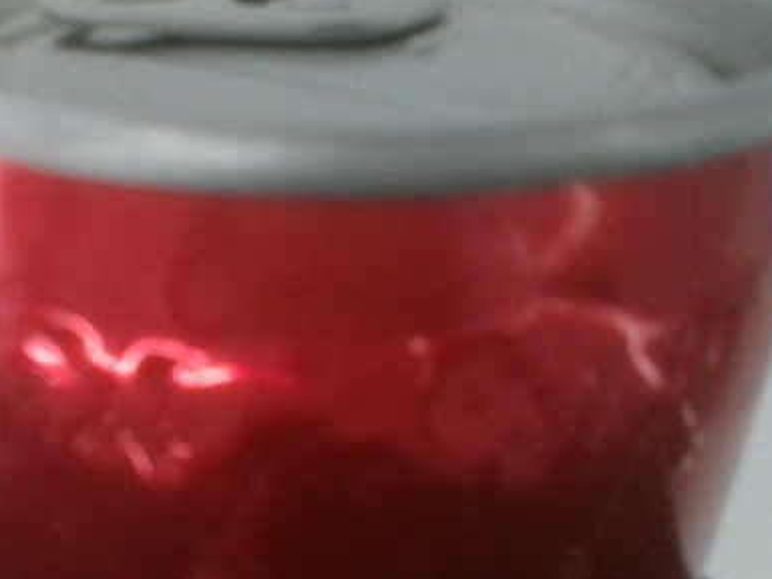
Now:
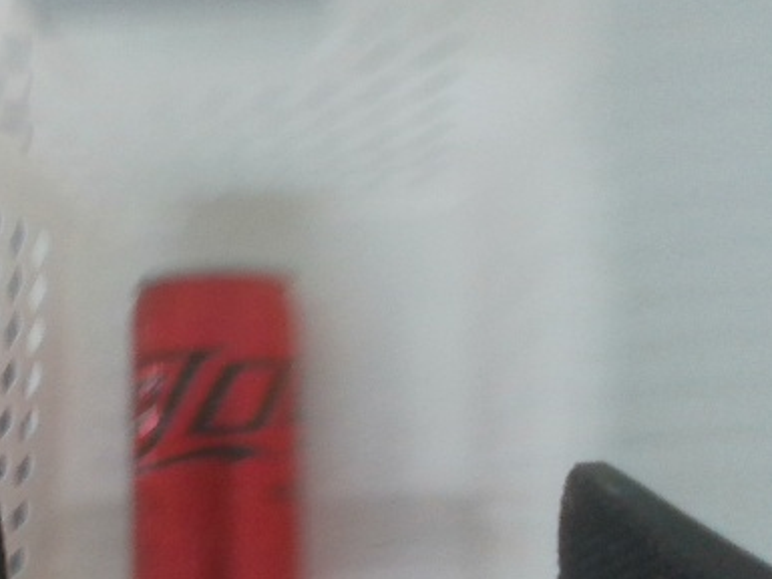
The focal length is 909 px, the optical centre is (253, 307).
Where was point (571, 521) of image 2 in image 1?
on the gripper
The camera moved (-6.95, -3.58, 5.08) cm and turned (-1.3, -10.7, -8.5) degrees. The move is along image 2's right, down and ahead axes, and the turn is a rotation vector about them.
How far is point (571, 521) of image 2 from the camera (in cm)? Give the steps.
In image 1: it moves with the camera, so can't triangulate
Depth ≈ 11.5 cm
